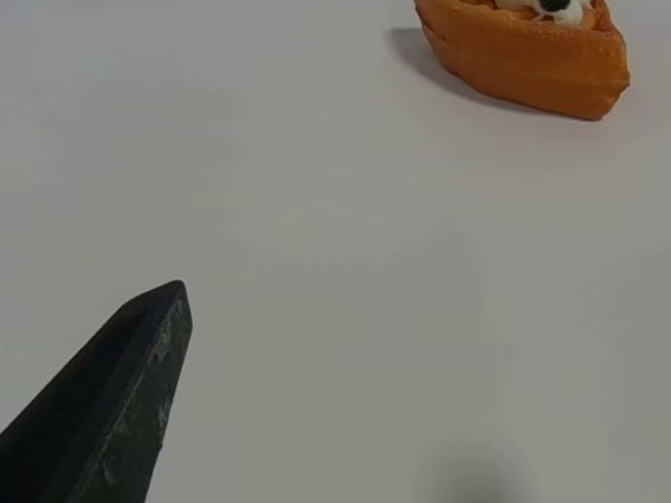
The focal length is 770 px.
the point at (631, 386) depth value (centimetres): 20.9
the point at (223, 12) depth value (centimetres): 40.9
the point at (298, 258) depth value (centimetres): 26.3
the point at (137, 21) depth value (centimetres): 40.7
